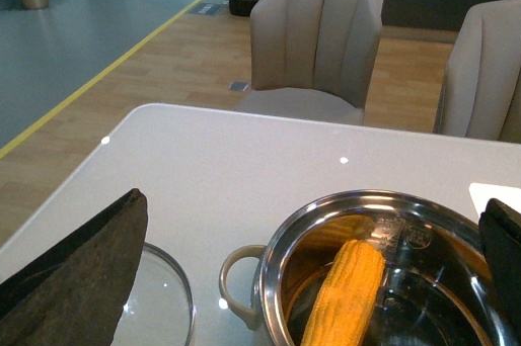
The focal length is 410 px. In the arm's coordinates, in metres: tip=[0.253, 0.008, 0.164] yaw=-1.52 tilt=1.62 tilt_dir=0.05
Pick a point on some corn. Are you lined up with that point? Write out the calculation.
Corn: pixel (345, 298)
Going straight down, the gripper lands: below the image
Error right in the image: about 0.064 m
Error up in the image: about 0.172 m
Image right, in the arm's axes = (cos(yaw), sin(yaw)) = (cos(-1.52), sin(-1.52)) = (0.051, -0.999)
Image up, in the arm's axes = (-sin(yaw), cos(yaw)) = (0.999, 0.051)
Move = error right * image right + error up * image up = 0.064 * (0.051, -0.999) + 0.172 * (0.999, 0.051) = (0.175, -0.055) m
New position = tip + move = (0.253, 0.008) + (0.175, -0.055) = (0.428, -0.047) m
Distance to move = sqrt(0.175^2 + (-0.055)^2) = 0.183 m
Lined up (within 0.02 m)? 0.183 >= 0.02, so no
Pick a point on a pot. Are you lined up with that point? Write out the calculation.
Pot: pixel (397, 218)
Going straight down, the gripper lands: below the image
Error right in the image: about 0.125 m
Error up in the image: about 0.243 m
Image right, in the arm's axes = (cos(yaw), sin(yaw)) = (cos(-1.52), sin(-1.52)) = (0.051, -0.999)
Image up, in the arm's axes = (-sin(yaw), cos(yaw)) = (0.999, 0.051)
Move = error right * image right + error up * image up = 0.125 * (0.051, -0.999) + 0.243 * (0.999, 0.051) = (0.249, -0.112) m
New position = tip + move = (0.253, 0.008) + (0.249, -0.112) = (0.502, -0.104) m
Distance to move = sqrt(0.249^2 + (-0.112)^2) = 0.273 m
Lined up (within 0.02 m)? 0.273 >= 0.02, so no
